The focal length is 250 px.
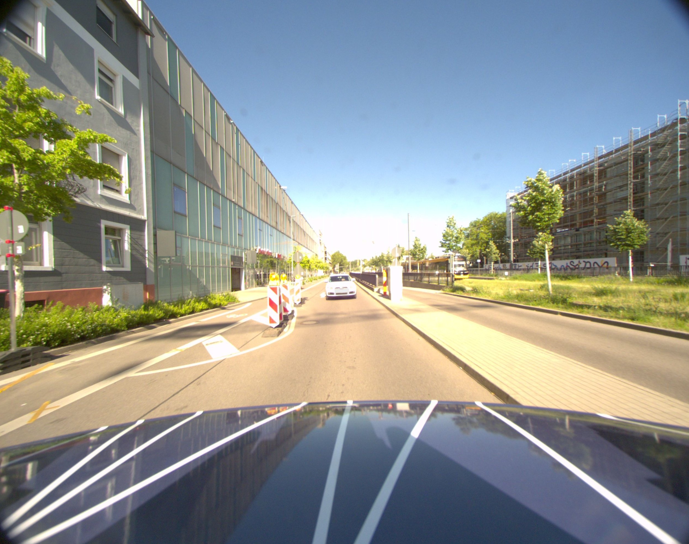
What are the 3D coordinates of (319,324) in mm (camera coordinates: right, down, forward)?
(-827, 1813, 8588)

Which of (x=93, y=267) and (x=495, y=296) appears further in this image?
(x=495, y=296)

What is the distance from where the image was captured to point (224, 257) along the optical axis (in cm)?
2361

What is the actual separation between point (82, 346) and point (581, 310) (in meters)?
15.1

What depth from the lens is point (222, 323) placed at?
9.52 metres

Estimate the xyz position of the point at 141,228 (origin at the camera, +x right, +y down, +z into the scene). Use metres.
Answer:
(-11.00, -2.34, 13.91)

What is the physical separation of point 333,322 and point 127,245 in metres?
11.9

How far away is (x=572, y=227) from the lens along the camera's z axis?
57696 mm

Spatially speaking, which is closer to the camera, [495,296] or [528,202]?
[528,202]

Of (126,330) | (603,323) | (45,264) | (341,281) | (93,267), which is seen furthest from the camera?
(341,281)

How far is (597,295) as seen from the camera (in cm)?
1246

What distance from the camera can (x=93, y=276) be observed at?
11.3m

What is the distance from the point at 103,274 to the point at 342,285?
11.6 meters

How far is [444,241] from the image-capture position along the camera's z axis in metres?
21.6

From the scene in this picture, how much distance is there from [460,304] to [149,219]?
17.4 metres

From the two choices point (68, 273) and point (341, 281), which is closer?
point (68, 273)

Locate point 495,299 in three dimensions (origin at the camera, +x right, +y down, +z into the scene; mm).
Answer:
(7946, 1455, 12868)

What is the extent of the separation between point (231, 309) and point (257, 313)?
296cm

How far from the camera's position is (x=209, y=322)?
9970 mm

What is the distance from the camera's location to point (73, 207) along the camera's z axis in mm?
6368

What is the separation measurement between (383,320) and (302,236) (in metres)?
60.6

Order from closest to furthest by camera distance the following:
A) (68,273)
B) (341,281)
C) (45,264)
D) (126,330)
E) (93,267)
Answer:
(126,330) < (45,264) < (68,273) < (93,267) < (341,281)

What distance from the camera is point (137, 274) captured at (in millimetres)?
13582
